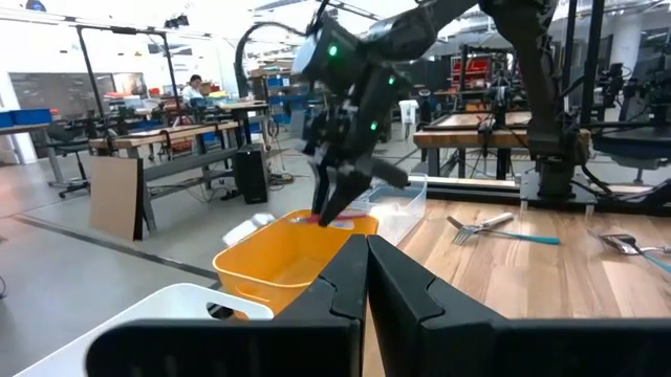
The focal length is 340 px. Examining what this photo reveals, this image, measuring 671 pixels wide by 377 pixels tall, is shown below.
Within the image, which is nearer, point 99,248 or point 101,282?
point 101,282

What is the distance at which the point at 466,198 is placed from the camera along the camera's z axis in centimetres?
73.9

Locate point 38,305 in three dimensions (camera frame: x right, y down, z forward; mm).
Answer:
(-1847, 704, 2075)

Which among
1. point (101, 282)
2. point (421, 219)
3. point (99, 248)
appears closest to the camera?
point (421, 219)

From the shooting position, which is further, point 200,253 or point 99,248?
point 99,248

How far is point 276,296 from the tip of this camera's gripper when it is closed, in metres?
0.265

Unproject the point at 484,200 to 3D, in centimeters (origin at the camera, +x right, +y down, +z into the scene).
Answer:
(31.3, 2.0, 72.0)

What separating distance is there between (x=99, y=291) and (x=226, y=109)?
8.227ft

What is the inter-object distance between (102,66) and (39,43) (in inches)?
29.60

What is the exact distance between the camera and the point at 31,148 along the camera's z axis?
5.144 metres

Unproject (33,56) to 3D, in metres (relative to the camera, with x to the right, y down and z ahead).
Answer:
(-3.973, -1.767, 4.389)

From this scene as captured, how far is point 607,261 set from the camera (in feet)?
1.512

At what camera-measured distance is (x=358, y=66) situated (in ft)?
1.252

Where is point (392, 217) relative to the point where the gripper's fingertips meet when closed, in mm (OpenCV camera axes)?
(77, 22, 431)

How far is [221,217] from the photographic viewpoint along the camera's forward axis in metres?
3.374

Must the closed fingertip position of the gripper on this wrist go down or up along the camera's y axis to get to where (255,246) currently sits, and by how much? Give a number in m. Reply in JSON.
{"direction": "down", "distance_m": 0.053}

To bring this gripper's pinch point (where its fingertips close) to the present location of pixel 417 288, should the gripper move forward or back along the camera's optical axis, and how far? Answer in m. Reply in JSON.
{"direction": "back", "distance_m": 0.041}

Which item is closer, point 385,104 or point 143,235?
point 385,104

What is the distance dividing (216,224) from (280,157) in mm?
2368

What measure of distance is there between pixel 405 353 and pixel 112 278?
111.79 inches

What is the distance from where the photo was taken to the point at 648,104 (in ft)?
4.762

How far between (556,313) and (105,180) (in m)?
3.660

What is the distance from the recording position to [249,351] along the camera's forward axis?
35 millimetres

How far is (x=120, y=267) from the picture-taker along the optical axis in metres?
2.487

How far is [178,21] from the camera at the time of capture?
512.5cm

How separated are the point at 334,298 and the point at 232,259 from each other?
36.9cm

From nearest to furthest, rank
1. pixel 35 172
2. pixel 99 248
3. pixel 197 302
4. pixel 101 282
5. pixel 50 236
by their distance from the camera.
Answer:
pixel 197 302 < pixel 101 282 < pixel 99 248 < pixel 50 236 < pixel 35 172
